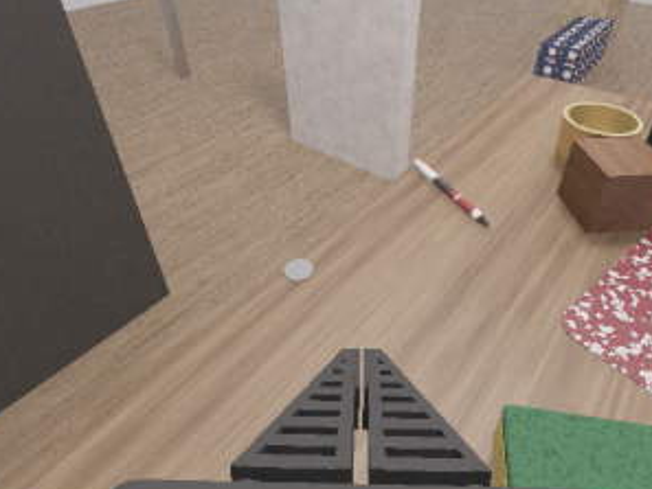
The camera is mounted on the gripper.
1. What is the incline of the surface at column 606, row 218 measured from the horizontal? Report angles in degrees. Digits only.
90
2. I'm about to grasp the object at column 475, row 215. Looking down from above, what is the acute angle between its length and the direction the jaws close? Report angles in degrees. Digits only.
62
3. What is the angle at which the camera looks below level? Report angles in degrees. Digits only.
42
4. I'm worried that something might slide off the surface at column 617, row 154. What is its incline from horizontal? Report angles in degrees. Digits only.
0
